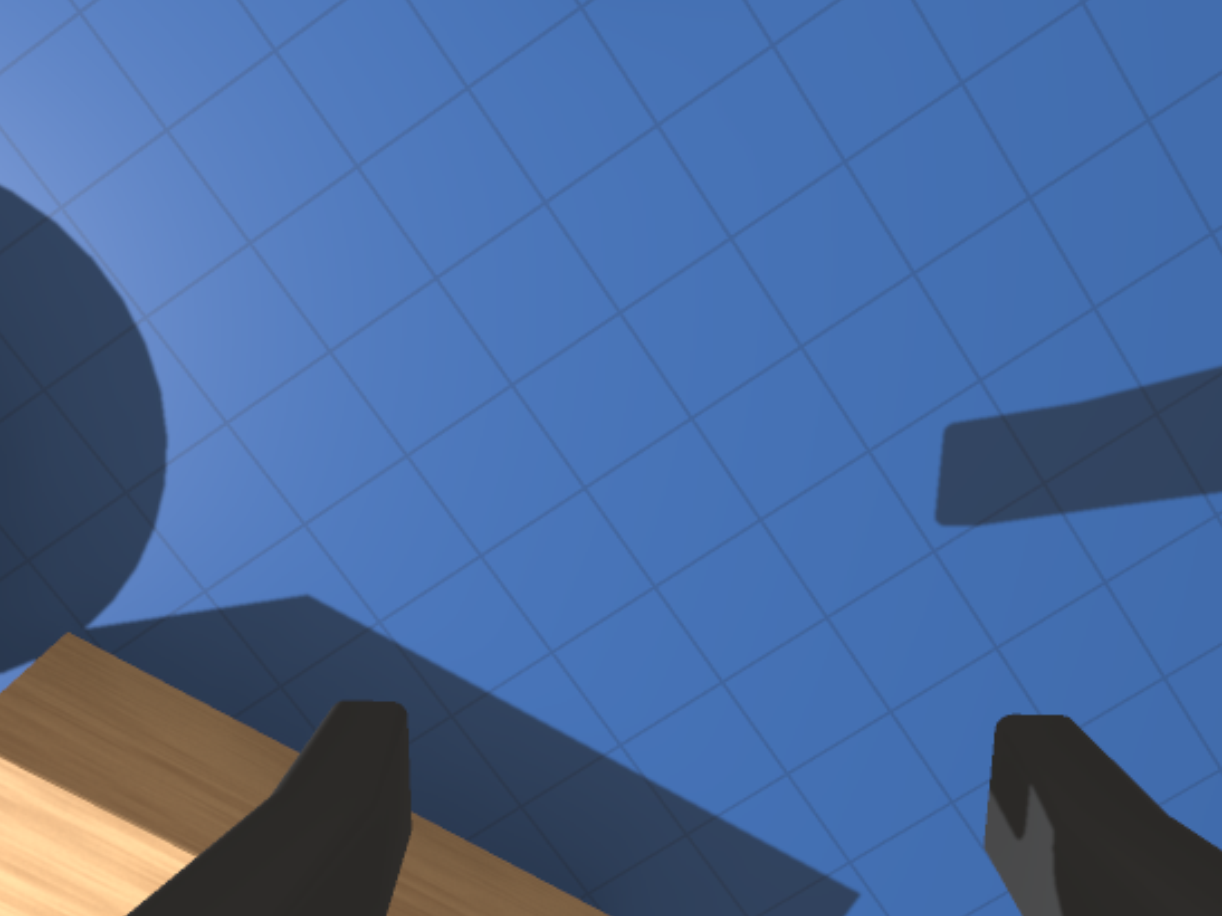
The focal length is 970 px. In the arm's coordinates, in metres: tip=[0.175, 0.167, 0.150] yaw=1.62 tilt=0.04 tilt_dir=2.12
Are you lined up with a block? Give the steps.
Block: pixel (130, 812)
Where the gripper would land: (649, 555)
Offset right in the picture ≈ -0.085 m
Offset up in the picture ≈ -0.030 m
Picture right, in the arm's axes = (cos(yaw), sin(yaw)) = (cos(1.62), sin(1.62)) = (-0.049, 0.999)
Picture up, in the arm's axes = (-sin(yaw), cos(yaw)) = (-0.999, -0.049)
Move = offset right × picture right + offset up × picture up = -0.085 × (-0.049, 0.999) + (-0.030) × (-0.999, -0.049) = (0.034, -0.083) m
New position = tip + move = (0.175, 0.167) + (0.034, -0.083) = (0.209, 0.084) m
Distance to move = √(0.034² + (-0.083)²) = 0.090 m
Lined up (within 0.02 m)? 0.090 ≥ 0.02, so no
